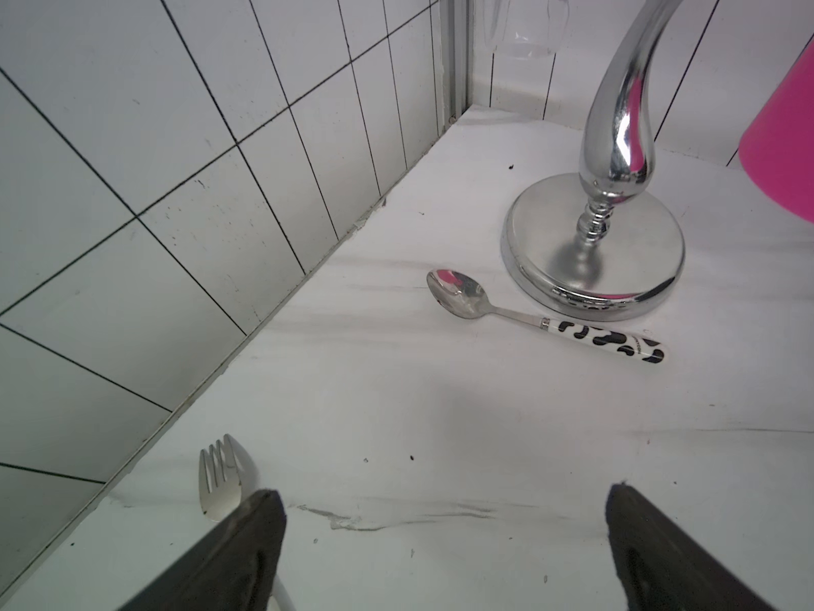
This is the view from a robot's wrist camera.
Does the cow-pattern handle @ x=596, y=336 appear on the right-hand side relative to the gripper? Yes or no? Yes
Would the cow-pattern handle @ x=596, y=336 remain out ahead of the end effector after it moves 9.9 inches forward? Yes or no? No
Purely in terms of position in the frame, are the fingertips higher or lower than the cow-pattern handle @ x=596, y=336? Lower
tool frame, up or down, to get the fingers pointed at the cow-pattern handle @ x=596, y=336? Down
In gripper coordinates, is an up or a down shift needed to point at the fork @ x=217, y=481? Down
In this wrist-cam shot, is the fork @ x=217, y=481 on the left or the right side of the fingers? Left
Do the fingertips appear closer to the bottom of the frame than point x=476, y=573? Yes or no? No
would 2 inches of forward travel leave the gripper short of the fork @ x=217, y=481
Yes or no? Yes
